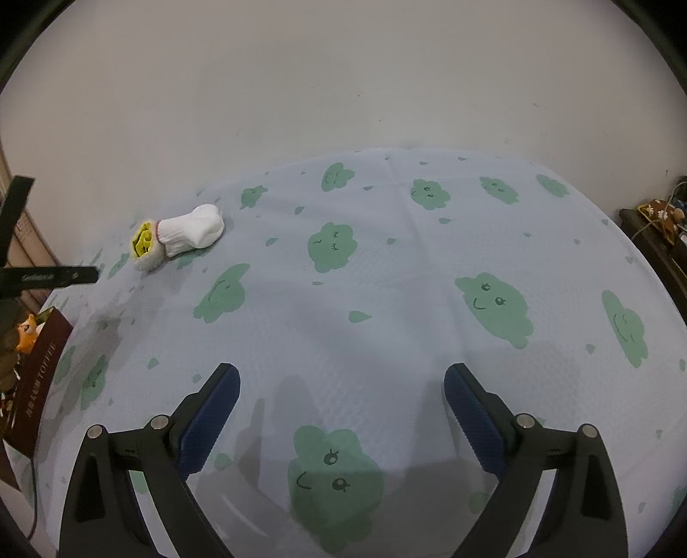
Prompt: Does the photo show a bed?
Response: Yep

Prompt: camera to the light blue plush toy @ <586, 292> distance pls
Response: I can't answer that: there isn't a light blue plush toy in the photo.

